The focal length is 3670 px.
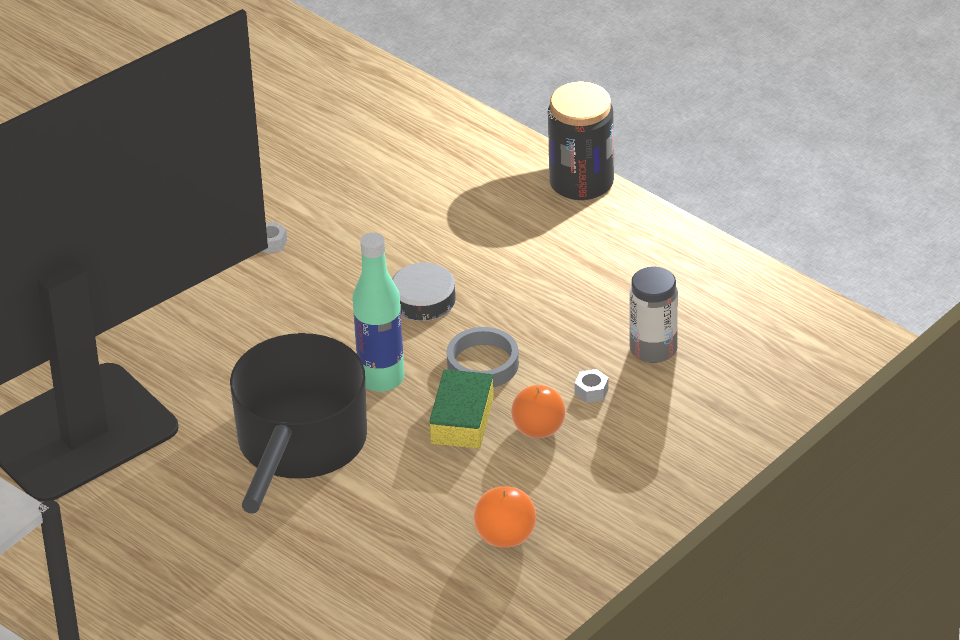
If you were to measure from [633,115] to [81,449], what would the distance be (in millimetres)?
1705

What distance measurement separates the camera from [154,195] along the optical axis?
4525 mm

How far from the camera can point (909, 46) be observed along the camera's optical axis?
619.5 cm

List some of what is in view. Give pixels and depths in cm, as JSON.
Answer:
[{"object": "bottle", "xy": [378, 318], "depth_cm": 463.1}, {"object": "jar", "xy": [653, 315], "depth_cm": 467.6}]

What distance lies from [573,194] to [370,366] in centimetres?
45.3

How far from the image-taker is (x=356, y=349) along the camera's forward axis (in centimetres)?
469.7

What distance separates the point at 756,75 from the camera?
6149mm

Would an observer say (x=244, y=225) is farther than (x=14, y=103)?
No

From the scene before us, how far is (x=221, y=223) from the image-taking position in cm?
462.9

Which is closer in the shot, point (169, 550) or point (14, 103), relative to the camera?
point (169, 550)

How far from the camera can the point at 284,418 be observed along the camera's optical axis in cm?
467.7

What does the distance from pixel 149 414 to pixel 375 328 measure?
31.2 centimetres

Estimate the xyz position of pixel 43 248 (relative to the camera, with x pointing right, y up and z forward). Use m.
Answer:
(-0.530, 0.087, 4.452)

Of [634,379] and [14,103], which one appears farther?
[14,103]

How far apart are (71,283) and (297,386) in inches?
14.94

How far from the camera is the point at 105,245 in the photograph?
177.84 inches

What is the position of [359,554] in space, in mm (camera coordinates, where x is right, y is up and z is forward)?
(-148, -288, 4498)

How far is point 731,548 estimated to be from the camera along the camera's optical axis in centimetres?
440.8
